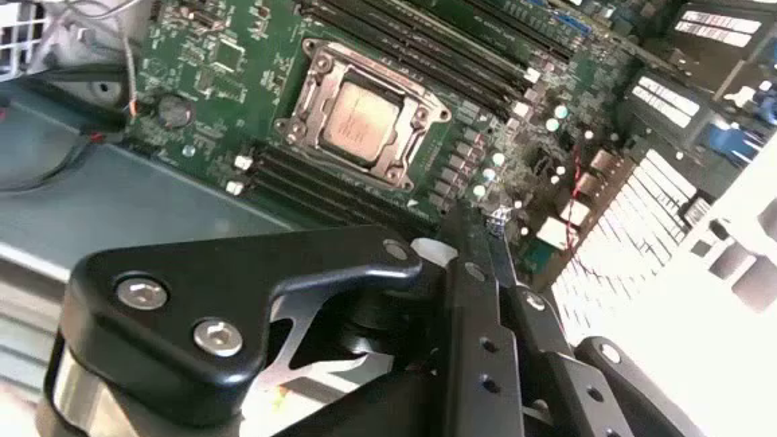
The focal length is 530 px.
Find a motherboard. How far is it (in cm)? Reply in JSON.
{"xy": [339, 86], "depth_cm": 22.0}
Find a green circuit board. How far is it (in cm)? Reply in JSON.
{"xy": [222, 49], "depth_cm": 21.5}
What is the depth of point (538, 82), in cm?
21.8
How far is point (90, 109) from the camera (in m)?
0.230
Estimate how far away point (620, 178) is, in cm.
23.9
